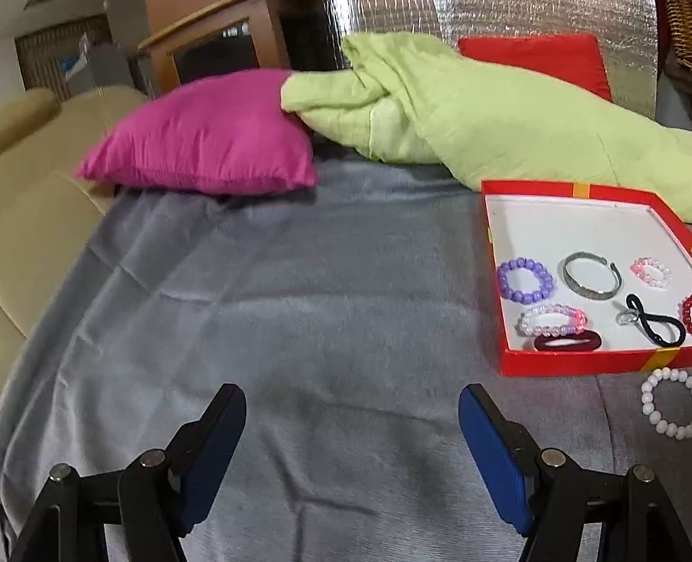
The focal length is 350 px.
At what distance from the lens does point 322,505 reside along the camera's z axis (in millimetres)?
172

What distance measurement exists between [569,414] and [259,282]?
0.315m

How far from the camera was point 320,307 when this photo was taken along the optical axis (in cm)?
30.8

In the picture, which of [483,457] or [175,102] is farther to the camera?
[175,102]

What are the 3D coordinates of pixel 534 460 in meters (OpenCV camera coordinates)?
(0.047, 0.044, 0.068)

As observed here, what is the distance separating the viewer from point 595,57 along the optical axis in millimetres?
588

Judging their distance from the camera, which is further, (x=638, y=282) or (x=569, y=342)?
(x=638, y=282)

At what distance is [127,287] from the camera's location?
1.286 ft

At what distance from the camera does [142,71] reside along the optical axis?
9.413ft

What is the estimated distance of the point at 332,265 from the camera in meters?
0.361

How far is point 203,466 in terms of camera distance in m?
0.072

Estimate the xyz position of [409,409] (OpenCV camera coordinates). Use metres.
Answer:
(0.042, 0.085, 0.214)

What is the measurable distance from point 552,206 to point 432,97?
0.199m

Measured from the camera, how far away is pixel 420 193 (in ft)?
1.529

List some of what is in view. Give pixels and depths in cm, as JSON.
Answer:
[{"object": "pink pillow", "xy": [204, 144], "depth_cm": 44.5}, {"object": "green quilt", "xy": [519, 127], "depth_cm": 35.1}, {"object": "red cushion", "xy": [536, 59], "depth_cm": 65.3}, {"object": "box", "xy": [603, 362], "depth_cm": 18.7}]

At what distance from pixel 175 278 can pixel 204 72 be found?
2.352 feet

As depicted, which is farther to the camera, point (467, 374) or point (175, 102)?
point (175, 102)

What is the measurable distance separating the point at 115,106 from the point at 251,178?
59.5cm
